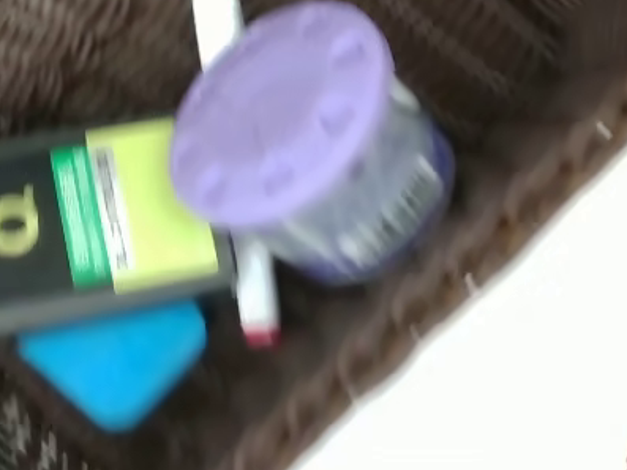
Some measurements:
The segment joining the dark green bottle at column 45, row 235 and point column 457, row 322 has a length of 14.1 centimeters.
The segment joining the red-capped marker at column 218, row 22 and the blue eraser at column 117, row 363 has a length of 11.6 centimeters.
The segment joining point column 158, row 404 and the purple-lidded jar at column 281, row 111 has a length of 13.5 centimeters.
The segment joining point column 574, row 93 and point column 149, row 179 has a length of 12.4 centimeters.
